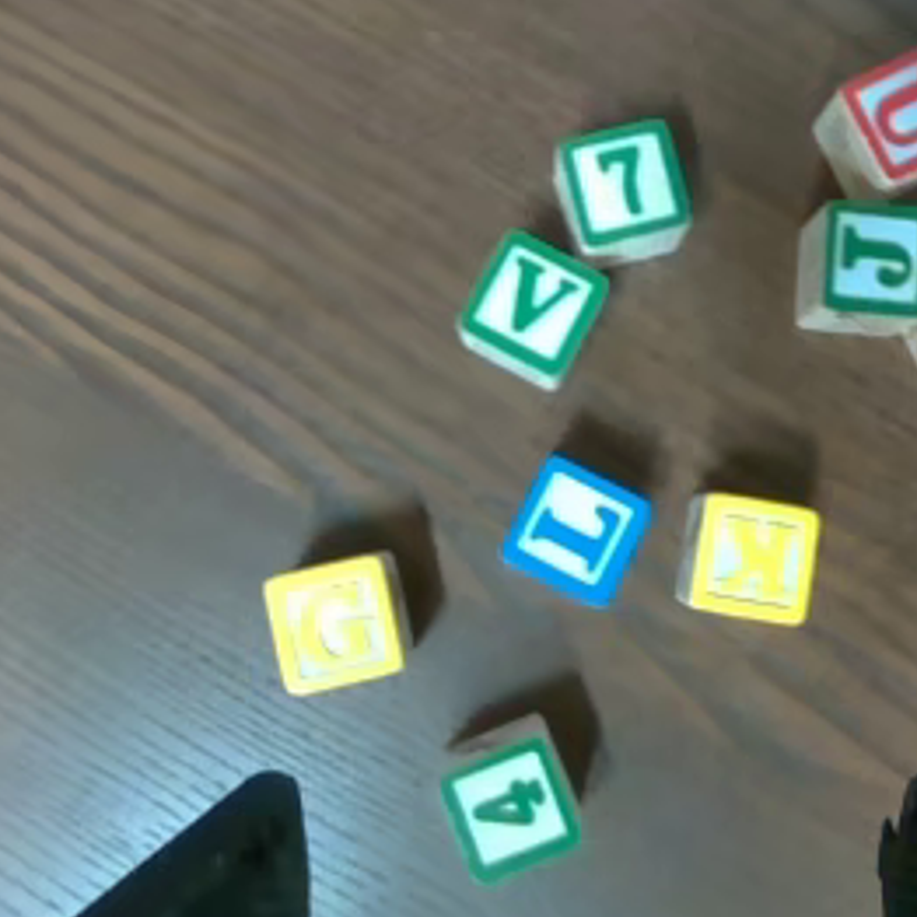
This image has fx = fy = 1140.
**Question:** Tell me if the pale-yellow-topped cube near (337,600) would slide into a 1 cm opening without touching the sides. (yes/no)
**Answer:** No.

